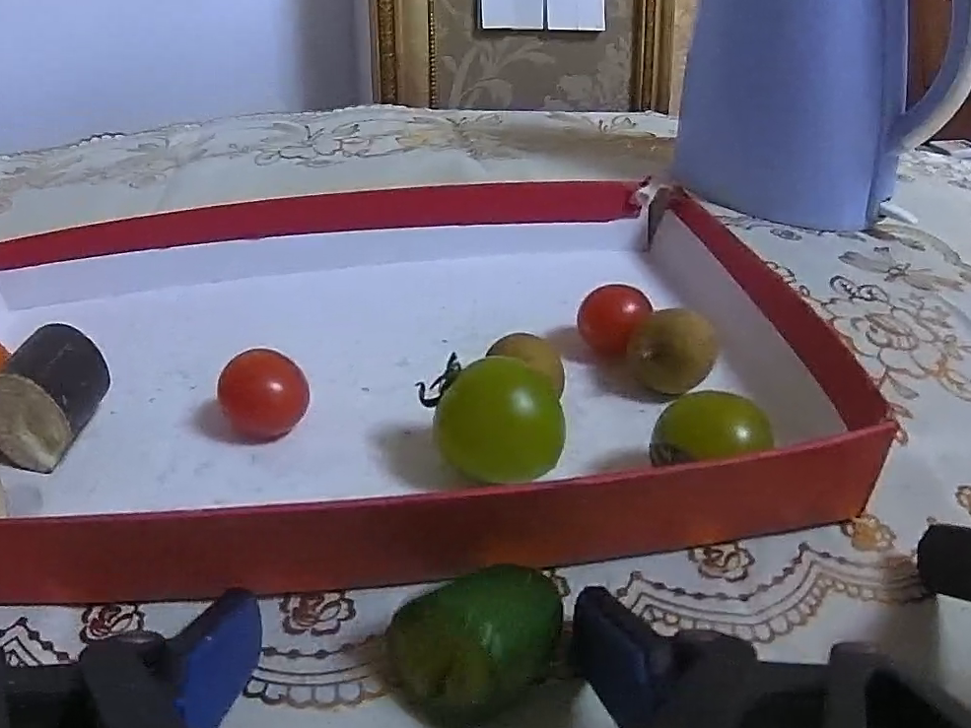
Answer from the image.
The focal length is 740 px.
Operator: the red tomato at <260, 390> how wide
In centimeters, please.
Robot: 3 centimeters.
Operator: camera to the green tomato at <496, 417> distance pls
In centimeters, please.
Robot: 19 centimeters.
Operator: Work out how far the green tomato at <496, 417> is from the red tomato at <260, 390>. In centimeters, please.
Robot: 7 centimeters.
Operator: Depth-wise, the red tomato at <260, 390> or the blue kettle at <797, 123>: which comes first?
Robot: The red tomato.
